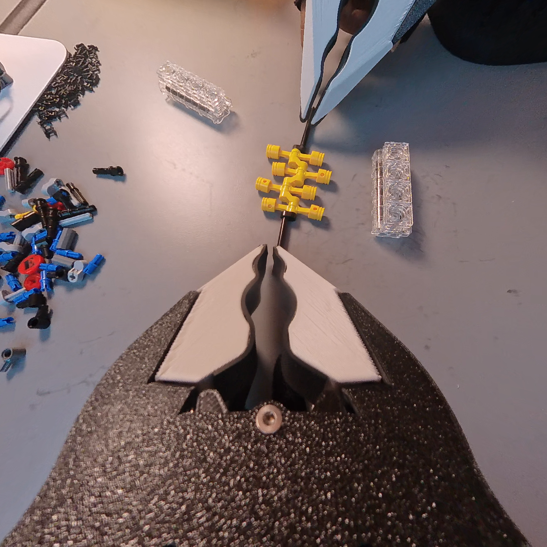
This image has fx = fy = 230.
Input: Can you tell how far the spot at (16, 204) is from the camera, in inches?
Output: From the lens, the spot at (16, 204) is about 7.3 in away.
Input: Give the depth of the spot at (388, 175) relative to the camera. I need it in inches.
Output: The photo places the spot at (388, 175) at a depth of 6.2 in.
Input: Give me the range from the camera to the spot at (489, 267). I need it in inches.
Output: The spot at (489, 267) lies at roughly 6.0 in from the camera.
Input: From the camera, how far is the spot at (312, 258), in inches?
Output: Seen from the camera, the spot at (312, 258) lies at a depth of 6.3 in.
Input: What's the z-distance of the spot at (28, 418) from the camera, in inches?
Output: Seen from the camera, the spot at (28, 418) lies at a depth of 5.5 in.
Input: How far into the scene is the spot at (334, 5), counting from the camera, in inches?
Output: The camera is separated from the spot at (334, 5) by 5.6 in.
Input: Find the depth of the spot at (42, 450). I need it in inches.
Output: Measured from the camera, the spot at (42, 450) is 5.3 in away.
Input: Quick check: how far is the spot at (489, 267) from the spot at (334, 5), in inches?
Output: In the real scene, the spot at (489, 267) and the spot at (334, 5) are separated by 7.6 in, point to point.
